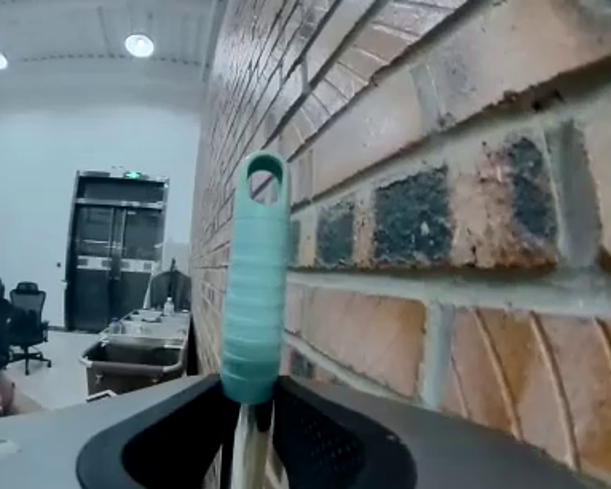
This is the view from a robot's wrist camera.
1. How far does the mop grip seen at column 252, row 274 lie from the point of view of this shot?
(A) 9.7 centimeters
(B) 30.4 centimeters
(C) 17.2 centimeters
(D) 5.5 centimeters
A
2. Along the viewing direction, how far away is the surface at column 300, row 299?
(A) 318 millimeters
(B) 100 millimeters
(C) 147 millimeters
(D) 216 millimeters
D
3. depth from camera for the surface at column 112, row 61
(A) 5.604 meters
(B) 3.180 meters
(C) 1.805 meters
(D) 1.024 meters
B
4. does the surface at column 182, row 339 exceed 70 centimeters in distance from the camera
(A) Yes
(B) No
A
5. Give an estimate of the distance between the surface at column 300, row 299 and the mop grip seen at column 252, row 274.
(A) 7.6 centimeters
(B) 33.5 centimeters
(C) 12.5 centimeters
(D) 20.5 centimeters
C
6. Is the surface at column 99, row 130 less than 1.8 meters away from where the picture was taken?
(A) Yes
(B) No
B
